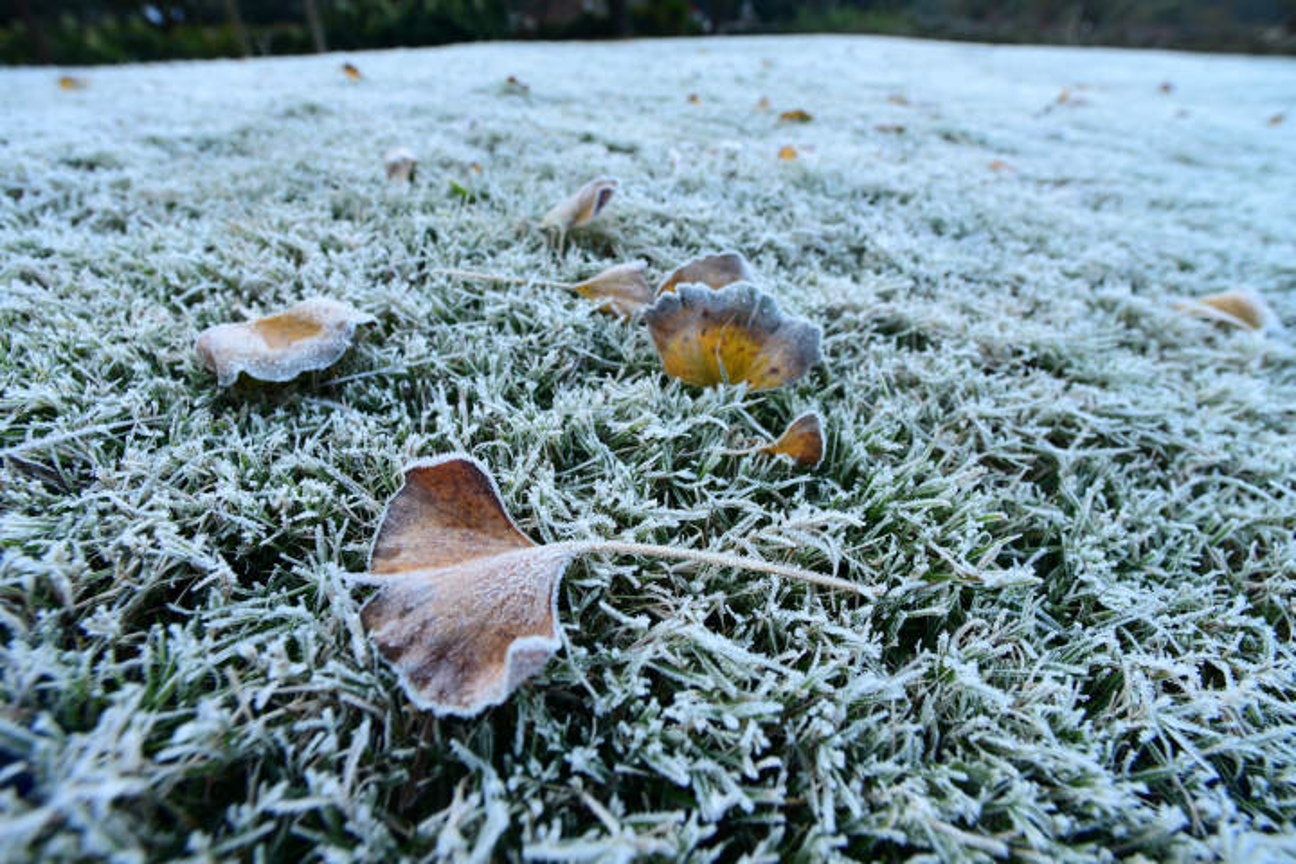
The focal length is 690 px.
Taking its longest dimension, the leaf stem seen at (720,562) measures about 0.062 m.
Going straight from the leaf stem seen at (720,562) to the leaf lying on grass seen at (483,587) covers 0.047 m.
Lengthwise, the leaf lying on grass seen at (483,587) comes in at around 0.094 m.
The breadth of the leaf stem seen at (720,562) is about 0.002 m.
